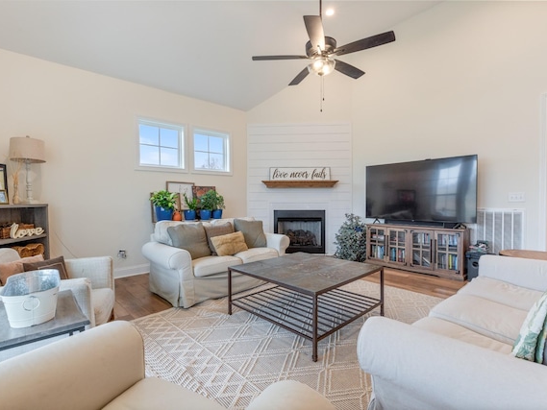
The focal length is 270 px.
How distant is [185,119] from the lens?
4472 mm

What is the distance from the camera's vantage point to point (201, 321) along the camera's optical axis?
2.48 meters

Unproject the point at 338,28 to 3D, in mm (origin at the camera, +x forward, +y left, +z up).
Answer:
(4157, -996, 2698)

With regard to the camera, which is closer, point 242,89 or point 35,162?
point 35,162

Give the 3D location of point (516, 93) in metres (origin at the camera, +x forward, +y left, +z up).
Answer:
(3.53, -3.14, 1.44)

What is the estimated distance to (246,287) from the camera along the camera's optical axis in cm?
316

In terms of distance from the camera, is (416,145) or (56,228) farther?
(416,145)

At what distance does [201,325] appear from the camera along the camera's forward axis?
2401mm

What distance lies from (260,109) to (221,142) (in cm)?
100

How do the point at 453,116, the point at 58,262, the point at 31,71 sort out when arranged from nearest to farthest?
the point at 58,262
the point at 31,71
the point at 453,116

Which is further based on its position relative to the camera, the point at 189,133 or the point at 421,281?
the point at 189,133

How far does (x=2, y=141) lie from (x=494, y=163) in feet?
19.8

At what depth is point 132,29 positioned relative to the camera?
3102mm

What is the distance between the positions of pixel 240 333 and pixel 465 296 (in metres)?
1.68

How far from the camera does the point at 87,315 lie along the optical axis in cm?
161

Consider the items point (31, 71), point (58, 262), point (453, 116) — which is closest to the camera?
point (58, 262)

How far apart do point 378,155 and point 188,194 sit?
3.38m

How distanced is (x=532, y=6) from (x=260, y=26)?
3.37 meters

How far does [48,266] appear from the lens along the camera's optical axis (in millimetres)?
1946

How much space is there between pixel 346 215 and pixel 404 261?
1.25 metres

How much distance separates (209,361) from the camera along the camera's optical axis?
1.89 m

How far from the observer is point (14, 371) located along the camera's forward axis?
2.58 ft

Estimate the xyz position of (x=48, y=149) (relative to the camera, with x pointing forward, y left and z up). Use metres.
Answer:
(3.28, 2.72, 0.68)
